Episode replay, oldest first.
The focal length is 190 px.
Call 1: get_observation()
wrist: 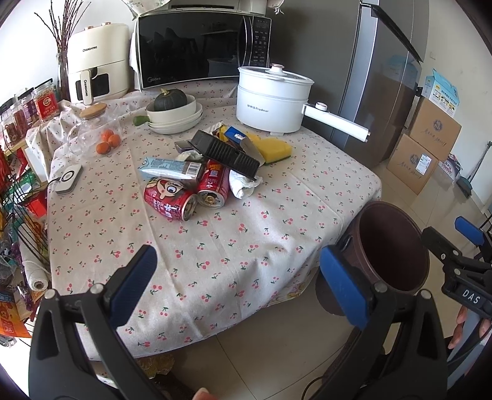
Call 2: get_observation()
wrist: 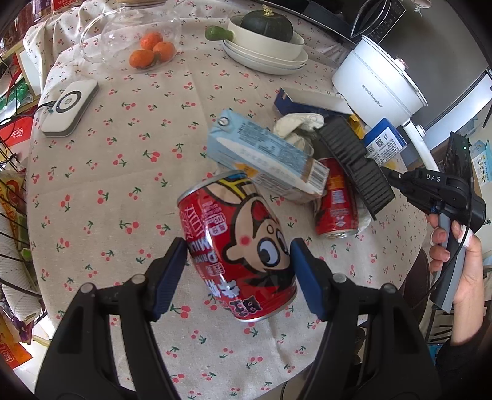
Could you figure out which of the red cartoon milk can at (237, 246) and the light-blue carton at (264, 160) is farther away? the light-blue carton
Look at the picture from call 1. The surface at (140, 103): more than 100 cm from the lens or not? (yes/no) no
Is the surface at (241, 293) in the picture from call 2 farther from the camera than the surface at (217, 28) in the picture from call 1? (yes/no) no
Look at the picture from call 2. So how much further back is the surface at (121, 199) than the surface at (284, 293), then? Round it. 6 cm
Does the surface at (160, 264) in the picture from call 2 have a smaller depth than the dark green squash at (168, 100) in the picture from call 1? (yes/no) yes
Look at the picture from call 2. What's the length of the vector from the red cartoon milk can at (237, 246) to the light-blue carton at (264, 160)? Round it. 9 cm
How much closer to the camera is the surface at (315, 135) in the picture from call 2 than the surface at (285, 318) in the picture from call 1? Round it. 26 cm
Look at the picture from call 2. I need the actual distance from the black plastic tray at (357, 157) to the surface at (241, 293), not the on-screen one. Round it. 19 cm
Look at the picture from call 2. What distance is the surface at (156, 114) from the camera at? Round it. 20 cm
